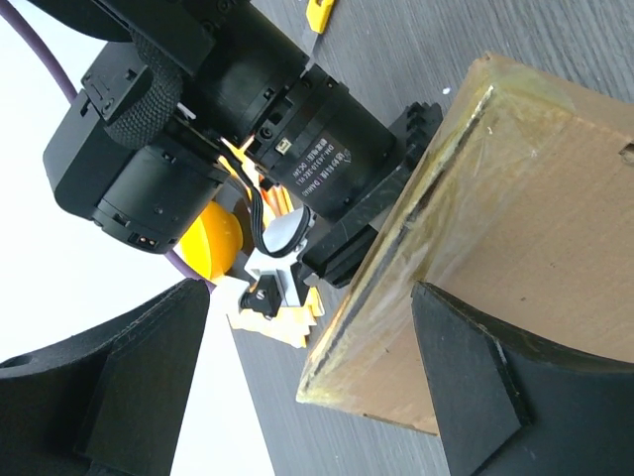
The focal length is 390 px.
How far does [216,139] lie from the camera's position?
0.612 feet

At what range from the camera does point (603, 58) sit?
6.87 inches

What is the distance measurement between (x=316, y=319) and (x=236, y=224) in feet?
0.515

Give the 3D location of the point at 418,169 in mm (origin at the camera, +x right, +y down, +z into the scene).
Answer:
(35, -25, 135)

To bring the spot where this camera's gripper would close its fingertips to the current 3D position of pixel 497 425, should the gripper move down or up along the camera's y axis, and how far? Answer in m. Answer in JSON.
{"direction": "down", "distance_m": 0.021}

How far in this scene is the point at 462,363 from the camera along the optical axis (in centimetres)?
9.9

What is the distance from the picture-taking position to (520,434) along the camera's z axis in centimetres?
7.2

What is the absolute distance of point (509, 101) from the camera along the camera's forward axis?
0.335ft

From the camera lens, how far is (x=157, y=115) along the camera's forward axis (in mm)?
150

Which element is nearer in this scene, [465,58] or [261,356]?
[465,58]

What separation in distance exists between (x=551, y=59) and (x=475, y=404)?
0.181 m

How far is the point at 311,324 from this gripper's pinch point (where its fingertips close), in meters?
0.287

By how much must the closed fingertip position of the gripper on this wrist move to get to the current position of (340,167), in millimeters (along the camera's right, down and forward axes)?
(14, -51, 28)

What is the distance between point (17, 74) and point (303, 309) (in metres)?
0.579

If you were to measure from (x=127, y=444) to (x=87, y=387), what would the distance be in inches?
0.94

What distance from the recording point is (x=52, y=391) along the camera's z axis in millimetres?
61

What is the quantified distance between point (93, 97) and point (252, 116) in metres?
0.066

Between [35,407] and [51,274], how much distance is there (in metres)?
0.611

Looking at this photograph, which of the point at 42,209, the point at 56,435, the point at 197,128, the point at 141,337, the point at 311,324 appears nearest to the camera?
the point at 56,435

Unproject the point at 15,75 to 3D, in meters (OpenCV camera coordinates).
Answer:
(-0.463, -0.251, 0.589)

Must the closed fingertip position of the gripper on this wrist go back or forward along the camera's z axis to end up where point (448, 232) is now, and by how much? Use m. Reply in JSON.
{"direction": "back", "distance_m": 0.021}

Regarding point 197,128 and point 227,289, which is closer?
point 197,128

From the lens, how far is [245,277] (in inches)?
18.92

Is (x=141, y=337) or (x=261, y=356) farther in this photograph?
(x=261, y=356)

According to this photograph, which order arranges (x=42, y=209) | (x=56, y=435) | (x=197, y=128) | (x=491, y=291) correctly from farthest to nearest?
(x=42, y=209), (x=197, y=128), (x=491, y=291), (x=56, y=435)

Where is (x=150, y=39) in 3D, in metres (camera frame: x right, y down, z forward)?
(-0.055, -0.066, 0.127)

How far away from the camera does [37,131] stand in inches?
23.18
